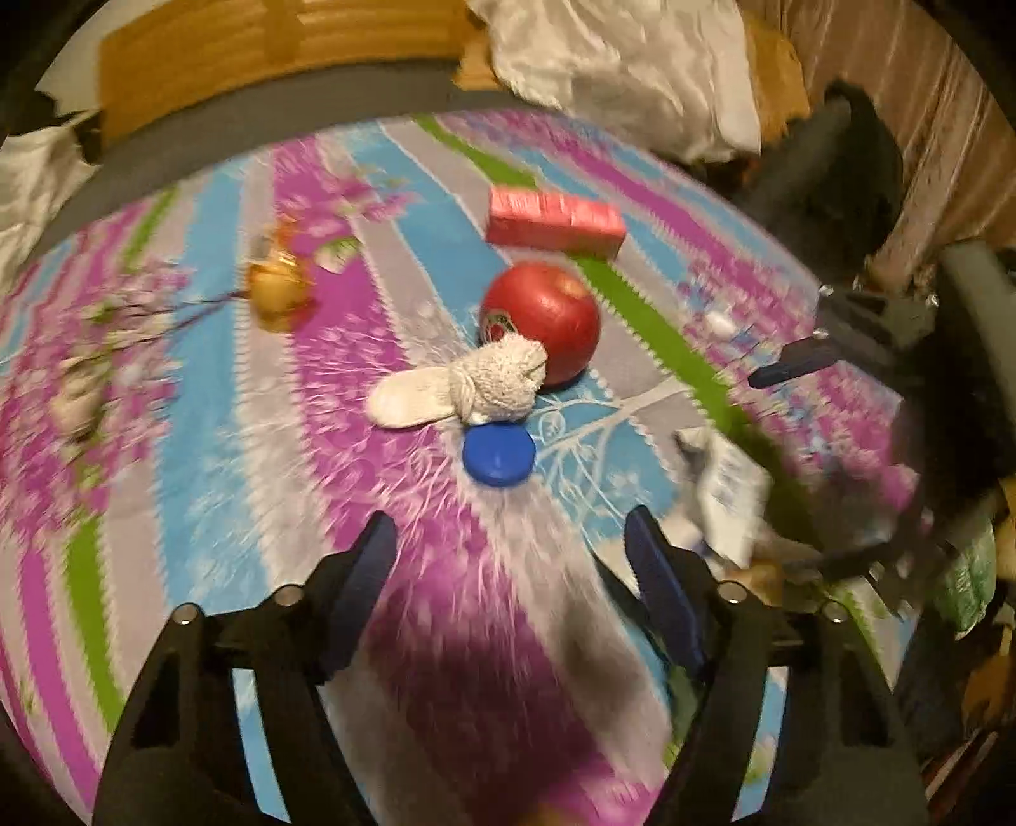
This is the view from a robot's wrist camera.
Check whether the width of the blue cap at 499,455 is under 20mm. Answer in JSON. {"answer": false}
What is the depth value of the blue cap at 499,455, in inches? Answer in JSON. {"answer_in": 8.0}
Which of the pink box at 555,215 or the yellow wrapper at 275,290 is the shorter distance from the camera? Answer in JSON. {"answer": "yellow wrapper"}
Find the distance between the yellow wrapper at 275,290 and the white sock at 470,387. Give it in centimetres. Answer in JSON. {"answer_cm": 16.3}
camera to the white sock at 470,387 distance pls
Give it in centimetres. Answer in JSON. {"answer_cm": 20.6}
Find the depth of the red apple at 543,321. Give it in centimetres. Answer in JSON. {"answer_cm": 21.5}
